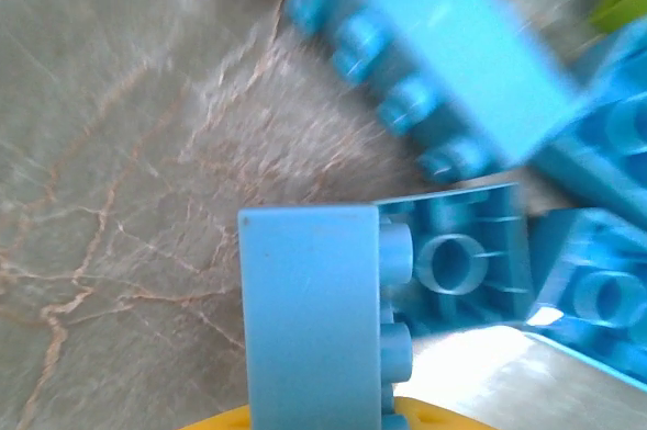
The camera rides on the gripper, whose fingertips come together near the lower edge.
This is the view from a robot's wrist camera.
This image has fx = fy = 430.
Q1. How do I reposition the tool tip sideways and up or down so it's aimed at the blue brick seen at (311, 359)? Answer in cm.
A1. 0.3 left, then 3.2 up

